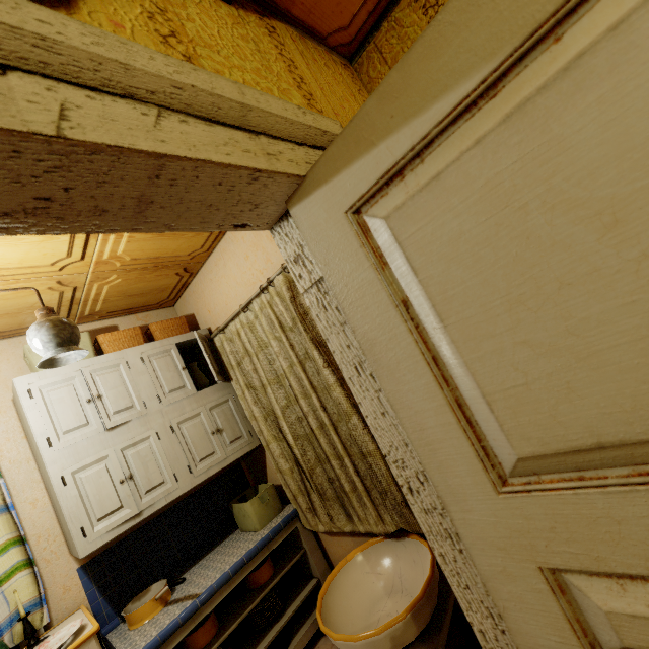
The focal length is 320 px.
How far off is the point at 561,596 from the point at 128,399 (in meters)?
2.45

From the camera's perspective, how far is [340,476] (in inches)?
82.9

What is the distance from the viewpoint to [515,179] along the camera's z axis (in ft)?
1.74

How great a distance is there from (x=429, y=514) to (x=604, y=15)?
0.99m

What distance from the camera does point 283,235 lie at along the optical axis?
936mm

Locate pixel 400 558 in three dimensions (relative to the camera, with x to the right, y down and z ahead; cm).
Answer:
(46, 142, 196)

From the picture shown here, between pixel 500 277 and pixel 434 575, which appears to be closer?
pixel 500 277

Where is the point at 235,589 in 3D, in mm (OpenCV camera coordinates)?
(-663, 1982, 2426)

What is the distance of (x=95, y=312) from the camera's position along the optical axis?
8.70 feet

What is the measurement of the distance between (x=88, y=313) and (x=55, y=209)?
2530 mm

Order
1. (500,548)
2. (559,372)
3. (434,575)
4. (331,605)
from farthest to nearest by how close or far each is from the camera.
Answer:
(331,605), (434,575), (500,548), (559,372)

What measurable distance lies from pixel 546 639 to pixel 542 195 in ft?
2.90

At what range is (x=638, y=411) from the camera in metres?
0.50

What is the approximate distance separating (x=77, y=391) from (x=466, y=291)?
8.07 feet

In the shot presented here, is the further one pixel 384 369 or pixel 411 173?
pixel 384 369

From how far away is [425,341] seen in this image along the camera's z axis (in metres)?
0.71

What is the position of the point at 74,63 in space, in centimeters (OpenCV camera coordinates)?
(-36, -38, 47)

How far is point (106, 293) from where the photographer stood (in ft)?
8.06

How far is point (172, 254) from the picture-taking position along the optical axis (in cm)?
238

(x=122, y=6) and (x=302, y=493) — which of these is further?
(x=302, y=493)

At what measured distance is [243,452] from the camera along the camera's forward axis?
264 cm

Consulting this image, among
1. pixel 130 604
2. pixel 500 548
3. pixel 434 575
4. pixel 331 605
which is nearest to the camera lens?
pixel 500 548

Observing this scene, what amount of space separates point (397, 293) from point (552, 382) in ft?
1.09
